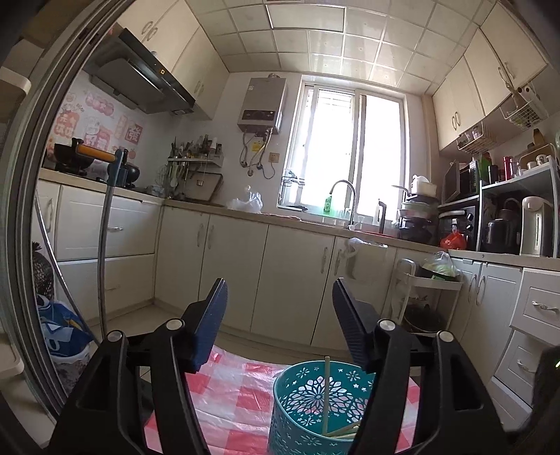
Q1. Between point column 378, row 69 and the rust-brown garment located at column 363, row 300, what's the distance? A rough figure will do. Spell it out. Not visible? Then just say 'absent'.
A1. absent

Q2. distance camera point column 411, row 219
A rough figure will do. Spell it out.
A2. one hundred forty centimetres

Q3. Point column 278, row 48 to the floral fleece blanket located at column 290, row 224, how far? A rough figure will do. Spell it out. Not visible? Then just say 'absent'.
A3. absent

